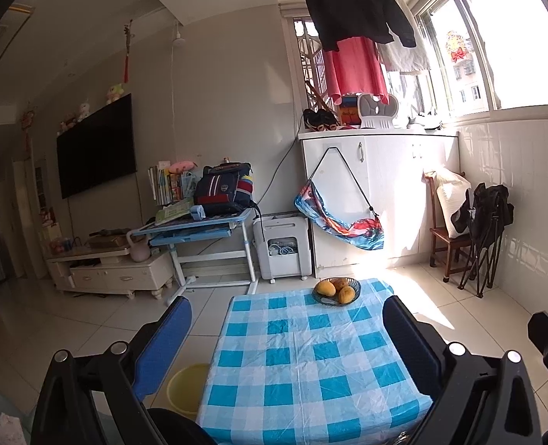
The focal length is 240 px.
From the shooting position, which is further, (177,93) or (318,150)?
(177,93)

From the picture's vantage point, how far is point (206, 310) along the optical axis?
4.740 ft

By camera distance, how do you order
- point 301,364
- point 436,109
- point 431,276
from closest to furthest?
point 301,364, point 431,276, point 436,109

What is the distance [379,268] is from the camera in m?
1.587

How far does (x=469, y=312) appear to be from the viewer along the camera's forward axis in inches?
35.05

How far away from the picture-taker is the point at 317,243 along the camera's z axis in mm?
1576

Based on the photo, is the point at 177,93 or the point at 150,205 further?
the point at 150,205

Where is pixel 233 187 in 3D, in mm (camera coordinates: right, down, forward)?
(-231, -198, 1339)

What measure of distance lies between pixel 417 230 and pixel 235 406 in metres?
1.623

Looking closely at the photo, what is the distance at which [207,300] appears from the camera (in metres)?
1.562

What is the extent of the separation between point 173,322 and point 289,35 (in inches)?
80.00

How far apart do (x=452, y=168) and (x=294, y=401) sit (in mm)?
1774

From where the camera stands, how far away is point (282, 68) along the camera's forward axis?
4.959 ft

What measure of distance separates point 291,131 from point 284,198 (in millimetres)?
498

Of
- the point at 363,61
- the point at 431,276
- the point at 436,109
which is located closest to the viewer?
the point at 363,61

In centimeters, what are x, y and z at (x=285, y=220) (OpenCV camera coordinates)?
(7.7, -1.3, 154.6)

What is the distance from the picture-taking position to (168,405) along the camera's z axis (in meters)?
0.696

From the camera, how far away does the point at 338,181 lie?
1454 millimetres

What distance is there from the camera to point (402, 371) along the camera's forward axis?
0.352 metres

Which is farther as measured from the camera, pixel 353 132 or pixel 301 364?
pixel 353 132

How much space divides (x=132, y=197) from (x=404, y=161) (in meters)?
2.163

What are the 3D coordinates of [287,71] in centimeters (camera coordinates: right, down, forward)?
(8.4, -112.0, 151.6)

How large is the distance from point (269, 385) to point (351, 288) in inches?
14.62
